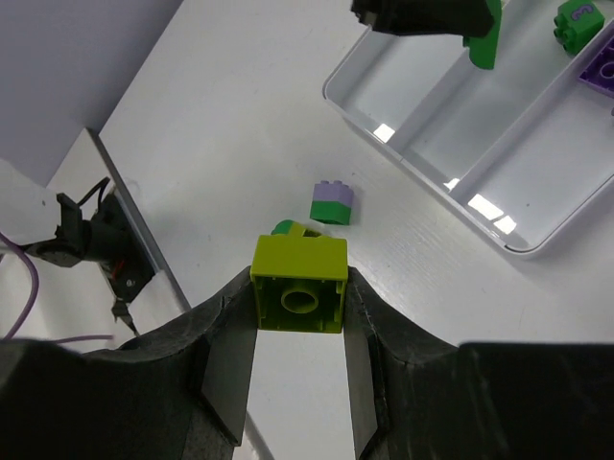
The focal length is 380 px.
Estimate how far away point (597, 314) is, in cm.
28.4
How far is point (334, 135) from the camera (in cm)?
44.0
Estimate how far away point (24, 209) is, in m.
0.427
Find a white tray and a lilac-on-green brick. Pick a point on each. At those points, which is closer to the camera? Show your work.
White tray: at (510, 141), depth ≈ 32.9 cm
Lilac-on-green brick: at (338, 192), depth ≈ 38.9 cm
Depths: 32.9 < 38.9
Answer: white tray
